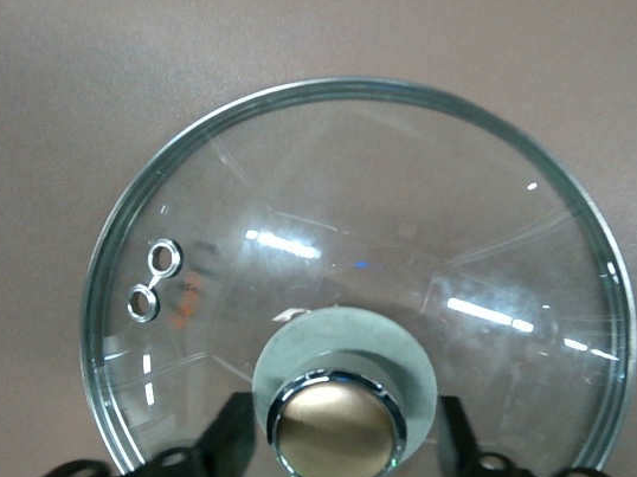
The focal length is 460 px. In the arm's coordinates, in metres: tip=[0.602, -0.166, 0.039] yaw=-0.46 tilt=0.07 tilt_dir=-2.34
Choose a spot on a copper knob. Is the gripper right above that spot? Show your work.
Copper knob: pixel (336, 431)
Going straight down, the gripper lands at: (345, 431)
Error right in the image ~ 0.000 m
Error up in the image ~ 0.014 m
Image right, in the arm's axes = (cos(yaw), sin(yaw)) = (cos(-0.46), sin(-0.46)) = (0.896, -0.444)
Image up, in the arm's axes = (-sin(yaw), cos(yaw)) = (0.444, 0.896)
Move = error right * image right + error up * image up = 0.000 * (0.896, -0.444) + 0.014 * (0.444, 0.896) = (0.006, 0.013) m
Goal = tip + move = (0.602, -0.166) + (0.006, 0.013) = (0.608, -0.153) m
Distance to move = sqrt(0.006**2 + 0.013**2) = 0.014 m
Lined up (within 0.02 m)? 0.014 < 0.02, so yes
